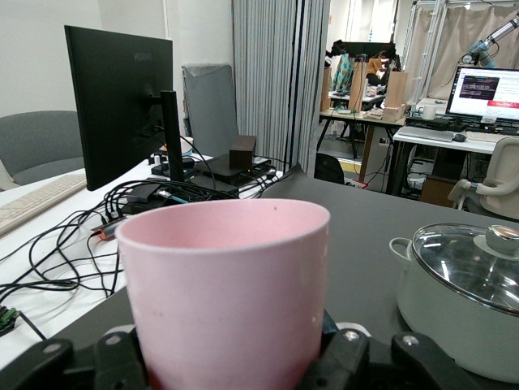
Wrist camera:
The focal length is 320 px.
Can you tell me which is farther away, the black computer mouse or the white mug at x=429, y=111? the white mug
